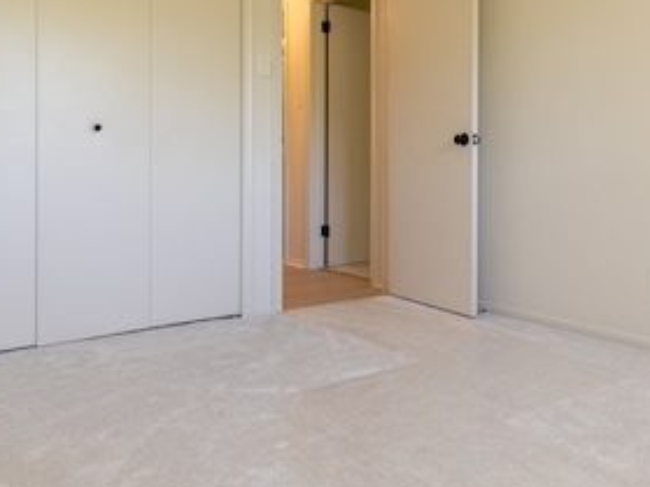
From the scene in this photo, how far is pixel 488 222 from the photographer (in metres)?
3.41

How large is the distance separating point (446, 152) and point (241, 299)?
1.35 metres

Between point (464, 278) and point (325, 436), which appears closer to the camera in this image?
point (325, 436)

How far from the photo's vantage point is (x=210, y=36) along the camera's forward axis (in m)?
3.20

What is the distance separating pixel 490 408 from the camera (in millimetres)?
2064

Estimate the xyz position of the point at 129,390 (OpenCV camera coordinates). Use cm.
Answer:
(-65, 49, 238)

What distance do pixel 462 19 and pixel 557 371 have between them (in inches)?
73.9

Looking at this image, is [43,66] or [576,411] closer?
[576,411]

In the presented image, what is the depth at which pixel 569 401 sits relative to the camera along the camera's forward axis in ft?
6.86

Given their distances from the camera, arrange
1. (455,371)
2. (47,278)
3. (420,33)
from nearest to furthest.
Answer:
(455,371) → (47,278) → (420,33)

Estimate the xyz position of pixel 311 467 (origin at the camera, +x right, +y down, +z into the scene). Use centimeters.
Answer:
(-2, 57, 173)

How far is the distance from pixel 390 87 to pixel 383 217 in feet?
2.85

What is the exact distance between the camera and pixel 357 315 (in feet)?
11.2

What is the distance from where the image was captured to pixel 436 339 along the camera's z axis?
2927 mm

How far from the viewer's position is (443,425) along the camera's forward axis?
1.95 metres

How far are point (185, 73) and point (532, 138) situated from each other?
1778 millimetres

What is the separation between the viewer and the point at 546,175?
303cm

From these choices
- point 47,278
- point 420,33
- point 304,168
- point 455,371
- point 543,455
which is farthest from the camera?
point 304,168

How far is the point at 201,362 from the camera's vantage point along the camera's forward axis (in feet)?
8.83

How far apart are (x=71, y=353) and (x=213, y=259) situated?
783 millimetres

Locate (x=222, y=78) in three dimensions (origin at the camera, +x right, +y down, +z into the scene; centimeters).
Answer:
(-50, -86, 327)

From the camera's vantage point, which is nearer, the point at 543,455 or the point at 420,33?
the point at 543,455

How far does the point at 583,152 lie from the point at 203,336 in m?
1.98
